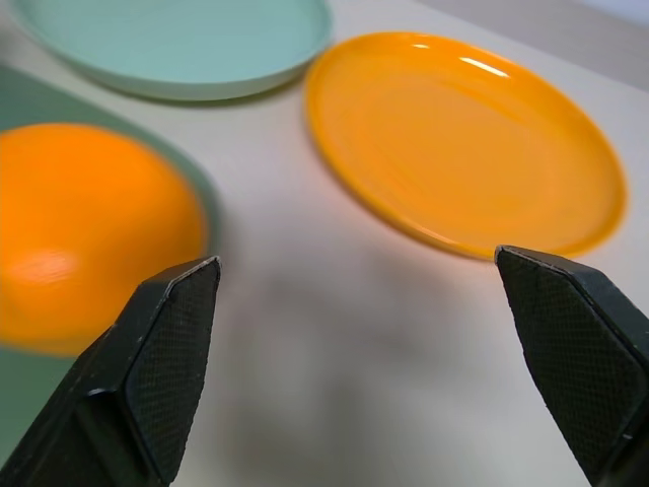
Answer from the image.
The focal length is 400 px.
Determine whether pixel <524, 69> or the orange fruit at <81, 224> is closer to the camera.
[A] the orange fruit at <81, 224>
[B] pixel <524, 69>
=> A
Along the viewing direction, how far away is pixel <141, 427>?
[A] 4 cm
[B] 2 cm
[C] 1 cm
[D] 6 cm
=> D
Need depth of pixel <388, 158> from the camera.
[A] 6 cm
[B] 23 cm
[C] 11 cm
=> B
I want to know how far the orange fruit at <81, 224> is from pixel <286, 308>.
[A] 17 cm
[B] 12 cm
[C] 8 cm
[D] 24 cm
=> C
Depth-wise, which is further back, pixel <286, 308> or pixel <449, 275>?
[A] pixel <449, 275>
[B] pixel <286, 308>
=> A
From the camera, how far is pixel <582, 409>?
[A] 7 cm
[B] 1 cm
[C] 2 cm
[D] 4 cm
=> A
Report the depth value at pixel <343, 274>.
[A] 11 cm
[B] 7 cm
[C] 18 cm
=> C
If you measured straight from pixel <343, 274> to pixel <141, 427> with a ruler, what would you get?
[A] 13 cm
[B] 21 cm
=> A
